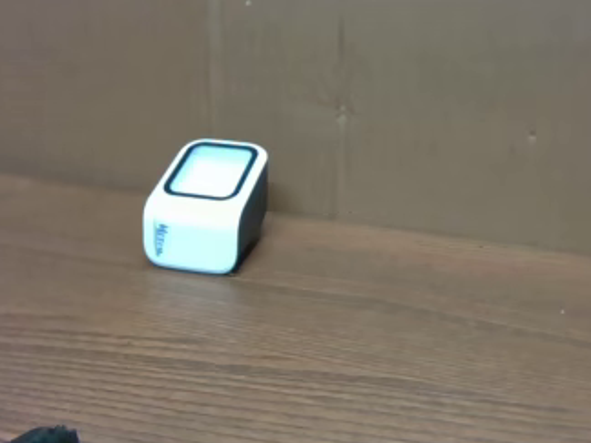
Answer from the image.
**I wonder if the surface at <51, 239> is further away from the camera than the surface at <555, 343>. Write 1 for yes and 0 for no.**
1

**I wonder if the surface at <478, 37> is further away from the camera than the surface at <42, 418>. Write 1 for yes and 0 for no.**
1

**I wonder if the surface at <407, 199> is further away from the camera than the surface at <214, 216>. Write 1 for yes and 0 for no.**
1

**How far into the scene is the surface at <334, 429>, counting from the camera?**
35.8 cm

